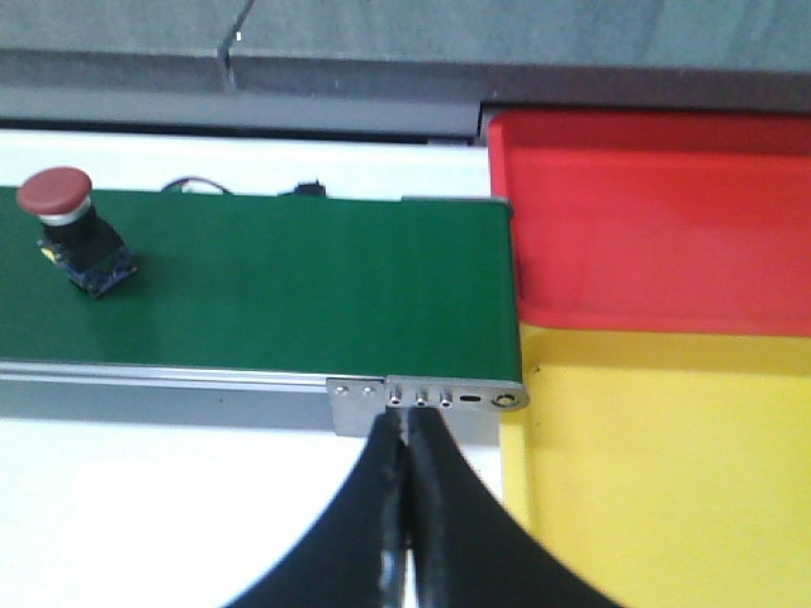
Sliding the red button over to the yellow tray @ <657, 455> would move it in the image in this vertical direction: down.
On the horizontal axis of the image, the gripper is positioned relative to the yellow tray @ <657, 455> on the left.
To align with the gripper, the red button must be shifted in the image frame to the right.
